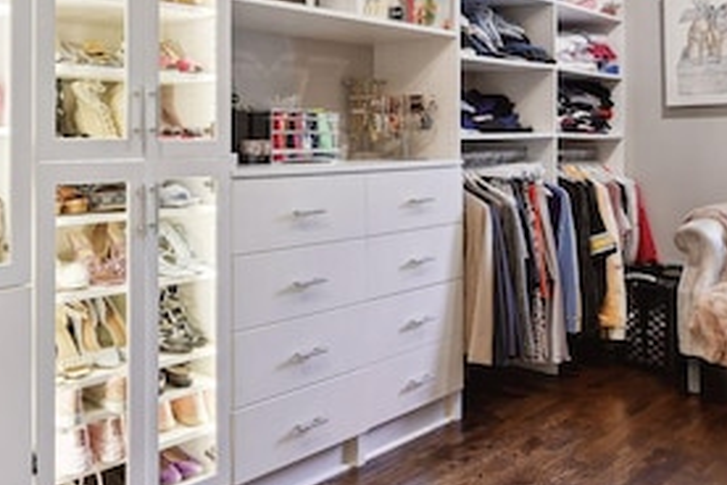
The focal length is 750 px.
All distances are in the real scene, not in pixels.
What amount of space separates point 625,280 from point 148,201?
2.83m

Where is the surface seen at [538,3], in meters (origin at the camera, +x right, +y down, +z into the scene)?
(0.85, -1.21, 3.94)

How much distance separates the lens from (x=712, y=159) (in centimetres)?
452

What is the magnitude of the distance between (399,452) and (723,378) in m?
1.67

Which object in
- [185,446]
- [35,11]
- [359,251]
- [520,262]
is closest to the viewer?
[35,11]

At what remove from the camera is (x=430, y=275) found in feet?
10.4

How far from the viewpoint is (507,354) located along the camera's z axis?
3415 millimetres

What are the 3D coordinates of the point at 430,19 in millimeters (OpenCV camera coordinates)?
(270, -947, 3219)

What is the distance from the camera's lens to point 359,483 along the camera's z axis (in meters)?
2.79

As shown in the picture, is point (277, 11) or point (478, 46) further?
point (478, 46)

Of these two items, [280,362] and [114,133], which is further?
[280,362]

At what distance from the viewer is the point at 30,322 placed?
1.76 metres

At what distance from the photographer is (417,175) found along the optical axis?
3016 millimetres

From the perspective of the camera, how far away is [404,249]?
2.99m

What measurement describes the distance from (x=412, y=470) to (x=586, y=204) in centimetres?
158

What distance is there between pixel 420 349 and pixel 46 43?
6.42 ft

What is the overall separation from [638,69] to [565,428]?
7.42ft

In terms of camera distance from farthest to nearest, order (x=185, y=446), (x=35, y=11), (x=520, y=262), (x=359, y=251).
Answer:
(x=520, y=262) > (x=359, y=251) > (x=185, y=446) > (x=35, y=11)

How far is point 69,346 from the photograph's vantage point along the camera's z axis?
1.94m

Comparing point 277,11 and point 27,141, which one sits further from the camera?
point 277,11

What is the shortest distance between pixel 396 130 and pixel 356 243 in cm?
75

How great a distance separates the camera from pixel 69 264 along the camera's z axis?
1901 millimetres

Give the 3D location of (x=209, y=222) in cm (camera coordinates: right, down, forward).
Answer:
(-47, -6, 223)
